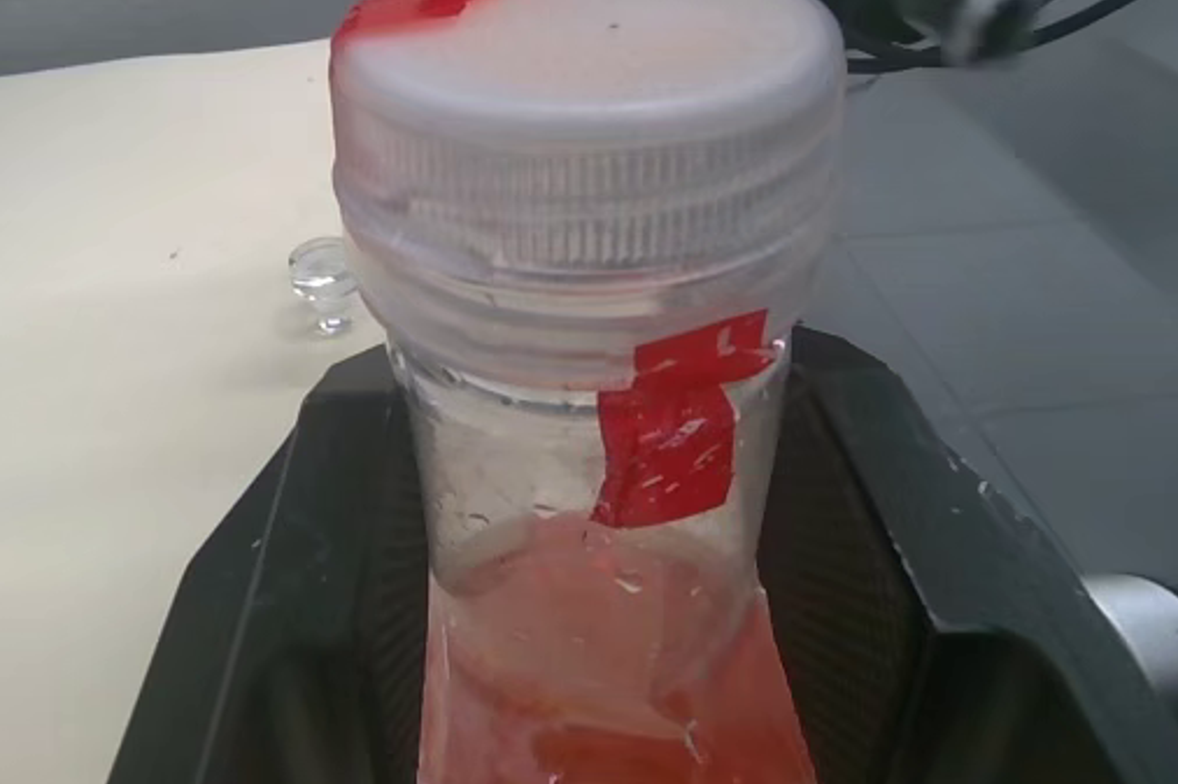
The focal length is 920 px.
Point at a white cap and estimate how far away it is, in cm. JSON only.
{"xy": [583, 170], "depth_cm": 5.7}
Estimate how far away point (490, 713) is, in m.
0.087
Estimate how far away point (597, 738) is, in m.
0.086
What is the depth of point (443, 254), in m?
0.061
